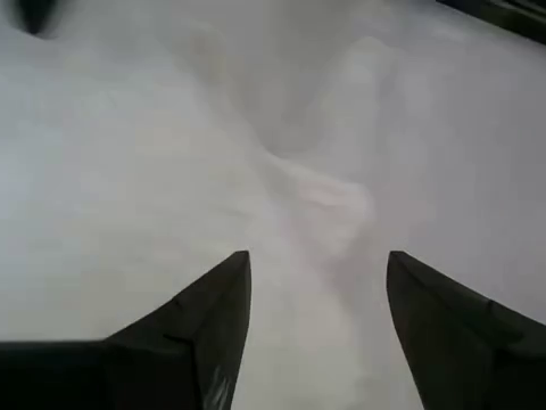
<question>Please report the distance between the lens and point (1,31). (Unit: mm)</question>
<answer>Approximately 252 mm.</answer>
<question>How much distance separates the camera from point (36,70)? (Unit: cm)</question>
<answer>Looks like 24.5 cm.</answer>
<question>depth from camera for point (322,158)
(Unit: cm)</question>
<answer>25.9 cm from the camera.</answer>
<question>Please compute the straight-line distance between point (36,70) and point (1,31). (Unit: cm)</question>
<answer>Approximately 4.0 cm.</answer>
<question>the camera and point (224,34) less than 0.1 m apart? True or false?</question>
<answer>False.</answer>
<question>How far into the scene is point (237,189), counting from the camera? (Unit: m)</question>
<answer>It's about 0.238 m away.</answer>
